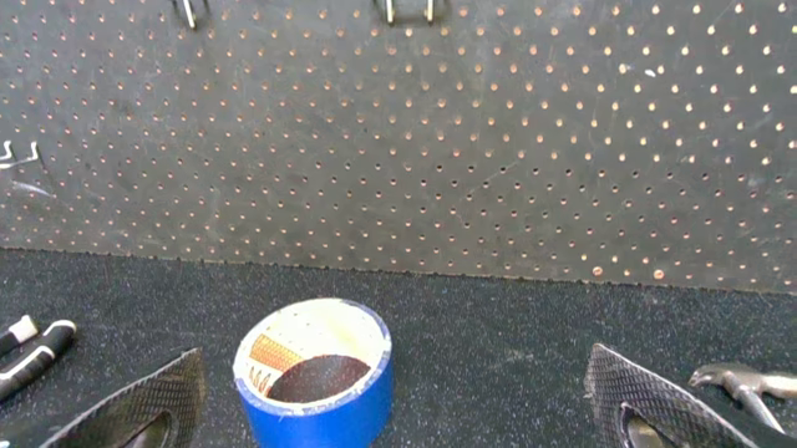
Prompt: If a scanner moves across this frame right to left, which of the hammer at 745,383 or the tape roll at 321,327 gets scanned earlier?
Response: The hammer

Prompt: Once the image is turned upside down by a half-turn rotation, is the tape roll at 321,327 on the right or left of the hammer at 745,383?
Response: Right

